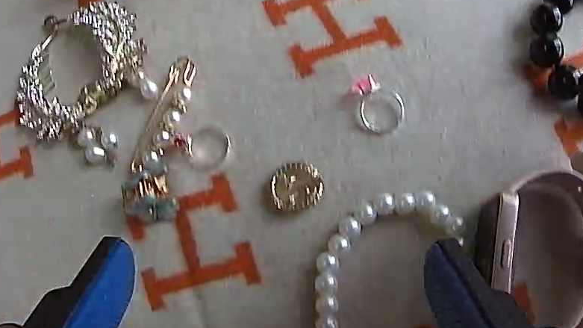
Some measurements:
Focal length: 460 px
Suppose the glittering rhinestone brooch stays put and the pink stone is blown away from it. Would the pink stone drift to the right in the photo?
yes
Reading the photo row by row from the bottom, which of the pink stone or the round gold coin-like charm would you reach first?
the round gold coin-like charm
Would choosing the round gold coin-like charm be an error if the request was for whichever of the round gold coin-like charm and the glittering rhinestone brooch is further left in the image?
yes
Would lifting the pink-strapped wristwatch straight up in the picture leave it on the left side of the image?
no
If a robot mixed up left and right and fetched what it thought was the right one of the pink-strapped wristwatch and the pink stone in this image, which would it bring, the pink stone or the pink-strapped wristwatch?
the pink stone
